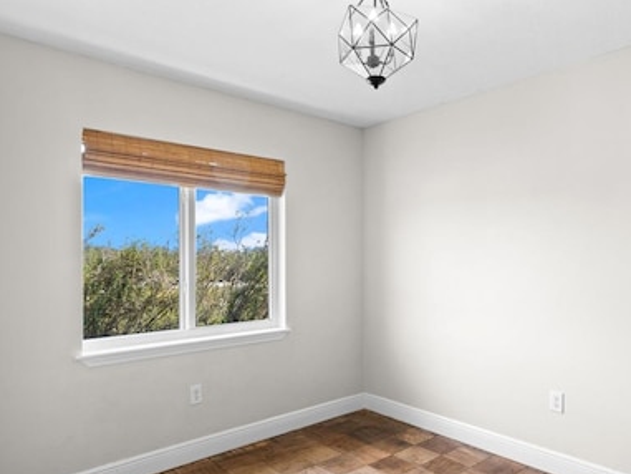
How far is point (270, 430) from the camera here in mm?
3323

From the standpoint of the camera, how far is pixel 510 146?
9.67 ft

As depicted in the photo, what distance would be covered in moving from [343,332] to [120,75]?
7.50ft

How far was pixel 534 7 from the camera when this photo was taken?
2.09 m

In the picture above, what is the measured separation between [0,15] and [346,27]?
1.51 m

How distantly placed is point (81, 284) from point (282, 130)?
163 centimetres

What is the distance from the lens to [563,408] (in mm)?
2627

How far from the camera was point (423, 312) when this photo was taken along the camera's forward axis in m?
3.46

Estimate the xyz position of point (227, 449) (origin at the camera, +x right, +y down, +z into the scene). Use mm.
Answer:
(-548, 1352, 3115)

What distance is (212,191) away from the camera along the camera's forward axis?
3286mm

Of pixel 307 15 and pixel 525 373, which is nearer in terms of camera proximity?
pixel 307 15

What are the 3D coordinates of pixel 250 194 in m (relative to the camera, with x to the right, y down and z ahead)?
(-0.43, -0.29, 3.45)

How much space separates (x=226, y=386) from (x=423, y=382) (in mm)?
1372

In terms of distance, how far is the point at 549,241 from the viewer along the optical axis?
2733 millimetres

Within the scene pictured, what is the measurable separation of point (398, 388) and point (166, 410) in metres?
1.66

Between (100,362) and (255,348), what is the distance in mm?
977

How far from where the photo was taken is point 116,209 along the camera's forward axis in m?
2.91

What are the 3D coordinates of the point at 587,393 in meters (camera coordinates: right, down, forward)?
(1.48, 0.85, 2.53)

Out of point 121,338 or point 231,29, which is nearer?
point 231,29

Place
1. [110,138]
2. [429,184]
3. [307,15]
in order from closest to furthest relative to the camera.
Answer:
[307,15] < [110,138] < [429,184]

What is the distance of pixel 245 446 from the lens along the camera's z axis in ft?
10.4

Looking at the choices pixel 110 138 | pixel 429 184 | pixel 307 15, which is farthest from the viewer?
pixel 429 184

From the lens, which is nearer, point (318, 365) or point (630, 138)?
point (630, 138)
